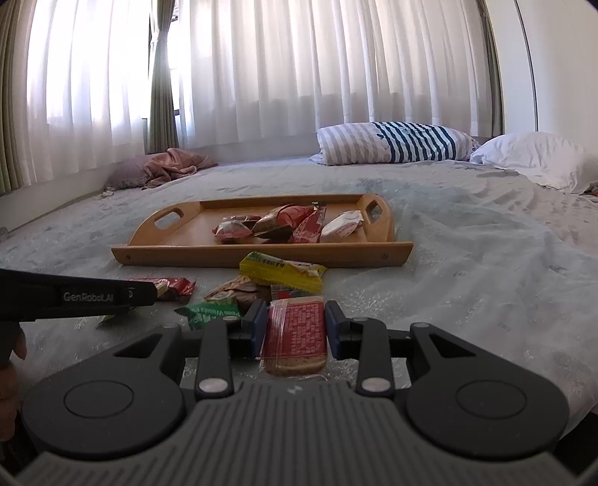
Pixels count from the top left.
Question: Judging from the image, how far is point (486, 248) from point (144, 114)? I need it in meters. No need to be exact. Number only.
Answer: 1.92

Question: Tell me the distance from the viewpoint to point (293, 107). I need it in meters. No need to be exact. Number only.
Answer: 1.67

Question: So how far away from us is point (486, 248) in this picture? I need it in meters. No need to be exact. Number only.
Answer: 0.29

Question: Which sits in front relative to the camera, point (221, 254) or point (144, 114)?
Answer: point (221, 254)

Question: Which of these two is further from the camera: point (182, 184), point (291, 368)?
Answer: point (182, 184)

